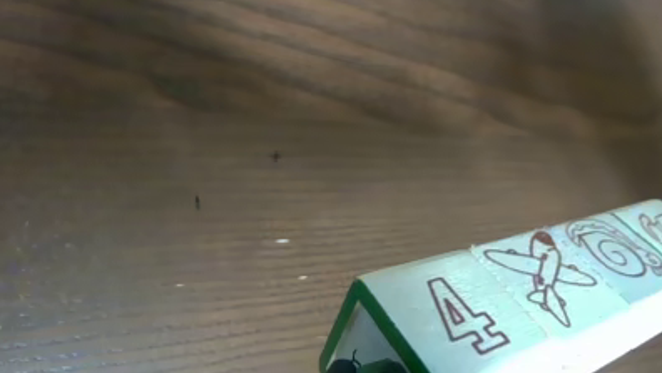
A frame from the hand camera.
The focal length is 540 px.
[request] How far back from the lens is pixel <487, 0>? Report lengths in inches. Return JSON.
[reply] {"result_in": 12.0}
[request] Pixel <425, 196> vs pixel <112, 42>, which is nearer the lens? Return JSON.
[reply] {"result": "pixel <112, 42>"}
[request] What is the distance between the camera and pixel <186, 9>? Report lengths in inches. Return JSON.
[reply] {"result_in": 8.6}
[request] Estimate how far from the lens pixel <517, 311> is. Report lengths in inches. Return JSON.
[reply] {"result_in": 4.1}
[request] How far back from the lens is pixel <462, 127>? Report lengths in inches. Return JSON.
[reply] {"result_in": 11.2}
[request] Pixel <422, 91> — depth? Report lengths in inches. Return JSON.
[reply] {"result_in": 10.8}
